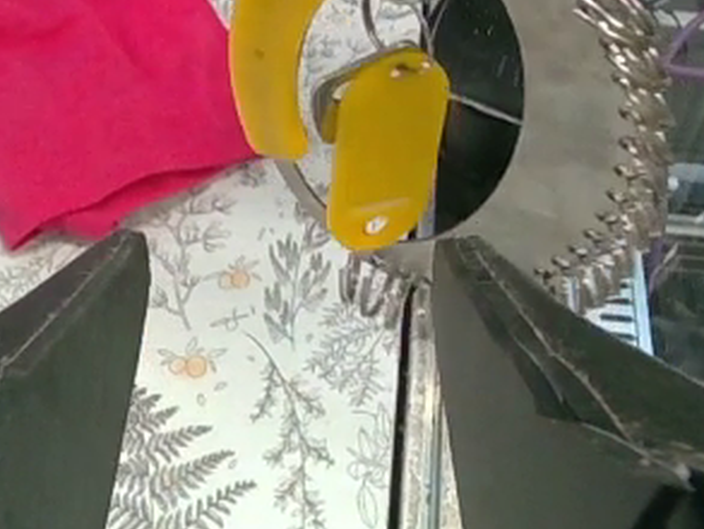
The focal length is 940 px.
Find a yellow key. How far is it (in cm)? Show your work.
Location: (390, 114)
Opposite edges: (334, 140), (436, 157)
Apparent span = √((436 − 334)² + (157 − 140)²) = 103 px
Real span ≈ 2.0 cm
Depth = focal length × real span / apparent span = 940 × 2.0 / 103 = 18.3 cm
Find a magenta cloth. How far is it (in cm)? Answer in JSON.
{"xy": [66, 42], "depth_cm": 62.1}
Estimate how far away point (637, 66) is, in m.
0.153
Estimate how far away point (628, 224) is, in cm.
16.6
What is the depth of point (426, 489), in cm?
45.7
